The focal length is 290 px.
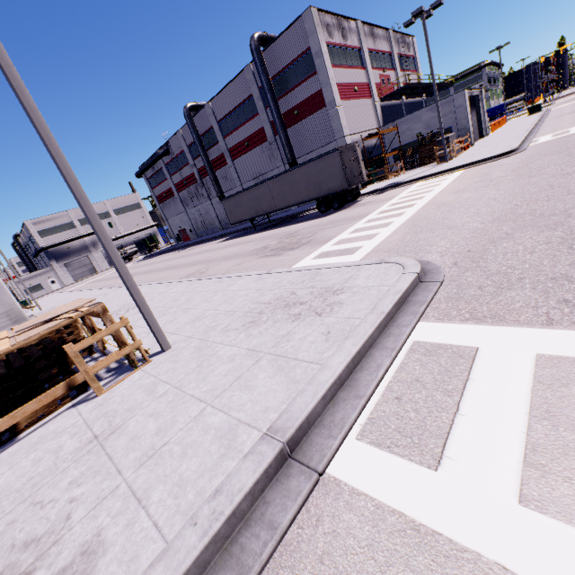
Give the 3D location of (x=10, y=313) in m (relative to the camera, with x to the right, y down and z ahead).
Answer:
(-9.43, 0.87, 9.78)

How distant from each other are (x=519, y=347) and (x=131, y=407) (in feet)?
19.1

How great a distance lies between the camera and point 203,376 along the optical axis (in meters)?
5.00

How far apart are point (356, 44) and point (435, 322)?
34.8 meters

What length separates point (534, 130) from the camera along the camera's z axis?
76.0 feet

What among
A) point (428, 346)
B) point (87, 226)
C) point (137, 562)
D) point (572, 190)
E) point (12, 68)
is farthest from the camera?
point (87, 226)

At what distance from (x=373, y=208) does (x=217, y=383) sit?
568 inches

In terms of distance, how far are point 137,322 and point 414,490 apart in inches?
391

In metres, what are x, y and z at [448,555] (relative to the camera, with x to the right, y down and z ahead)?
(1.14, 1.89, 2.02)

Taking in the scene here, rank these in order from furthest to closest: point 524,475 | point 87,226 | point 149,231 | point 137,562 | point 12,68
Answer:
1. point 149,231
2. point 87,226
3. point 12,68
4. point 137,562
5. point 524,475

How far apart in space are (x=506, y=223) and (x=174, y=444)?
8714 millimetres

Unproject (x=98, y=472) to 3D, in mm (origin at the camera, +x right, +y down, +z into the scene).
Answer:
(-2433, 2376, 3699)

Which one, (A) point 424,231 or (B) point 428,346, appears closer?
(B) point 428,346

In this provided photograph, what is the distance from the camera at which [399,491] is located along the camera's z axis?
2508 mm

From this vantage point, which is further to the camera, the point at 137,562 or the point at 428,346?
the point at 428,346

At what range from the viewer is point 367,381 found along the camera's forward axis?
12.4ft

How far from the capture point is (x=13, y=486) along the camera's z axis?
159 inches

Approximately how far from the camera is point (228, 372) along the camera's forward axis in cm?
484

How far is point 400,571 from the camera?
204 cm

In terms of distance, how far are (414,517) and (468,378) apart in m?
1.70

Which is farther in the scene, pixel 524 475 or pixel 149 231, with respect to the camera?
pixel 149 231

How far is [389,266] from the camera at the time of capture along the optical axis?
6.69 meters

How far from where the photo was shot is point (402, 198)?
16.2 m
